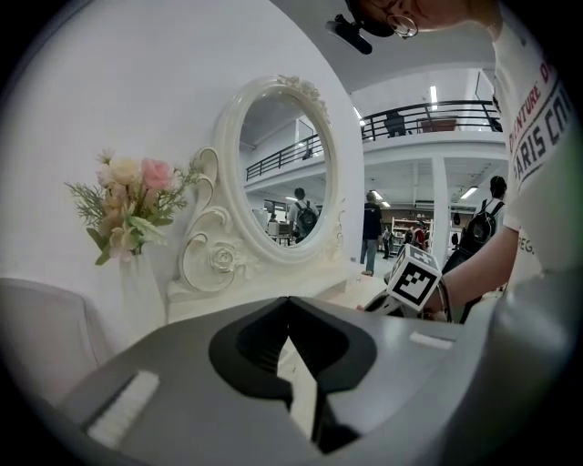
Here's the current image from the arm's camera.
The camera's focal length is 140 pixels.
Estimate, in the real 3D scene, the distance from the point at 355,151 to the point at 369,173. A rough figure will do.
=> 305 centimetres
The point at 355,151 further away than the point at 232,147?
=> yes
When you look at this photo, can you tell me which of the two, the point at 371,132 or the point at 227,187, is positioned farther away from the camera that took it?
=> the point at 371,132
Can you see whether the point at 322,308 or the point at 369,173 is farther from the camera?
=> the point at 369,173
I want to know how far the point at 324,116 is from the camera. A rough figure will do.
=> 48 centimetres
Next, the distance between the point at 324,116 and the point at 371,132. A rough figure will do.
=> 343 centimetres
